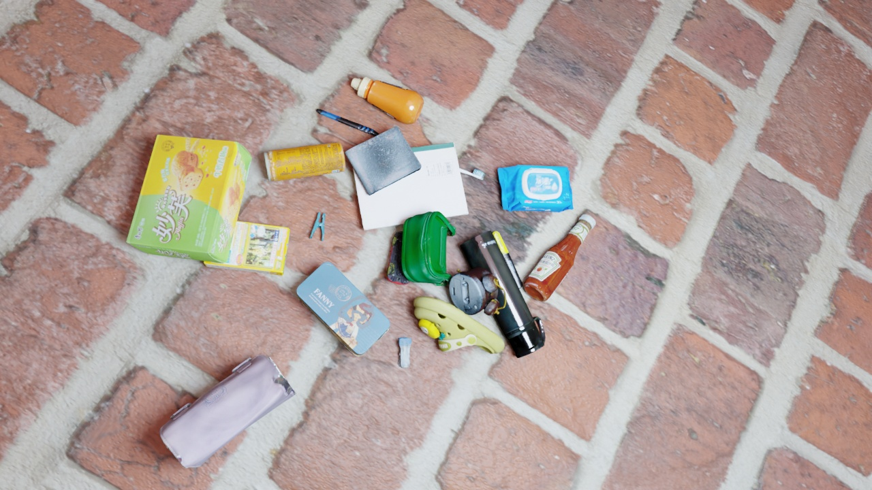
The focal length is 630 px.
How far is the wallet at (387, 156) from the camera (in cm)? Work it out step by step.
Edges: (356, 174), (409, 146)
True size across the view: about 11.6 cm
Apparent size = sqrt((409 - 356)^2 + (174 - 146)^2) = 60 px
Depth = focal length * true size / apparent size = 630 * 11.6 / 60 = 121.8 cm
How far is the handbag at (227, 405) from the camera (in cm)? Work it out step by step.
Edges: (170, 451), (279, 370)
True size across the view: about 22.3 cm
Apparent size = sqrt((279 - 170)^2 + (451 - 370)^2) = 136 px
Depth = focal length * true size / apparent size = 630 * 22.3 / 136 = 103.3 cm
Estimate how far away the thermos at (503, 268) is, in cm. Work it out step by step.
Edges: (476, 235), (533, 352)
True size across the view: about 25.1 cm
Apparent size = sqrt((533 - 476)^2 + (352 - 235)^2) = 130 px
Depth = focal length * true size / apparent size = 630 * 25.1 / 130 = 121.6 cm
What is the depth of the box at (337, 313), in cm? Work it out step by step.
Edges: (310, 275), (376, 341)
True size across the view: about 17.1 cm
Apparent size = sqrt((376 - 310)^2 + (341 - 275)^2) = 93 px
Depth = focal length * true size / apparent size = 630 * 17.1 / 93 = 115.8 cm
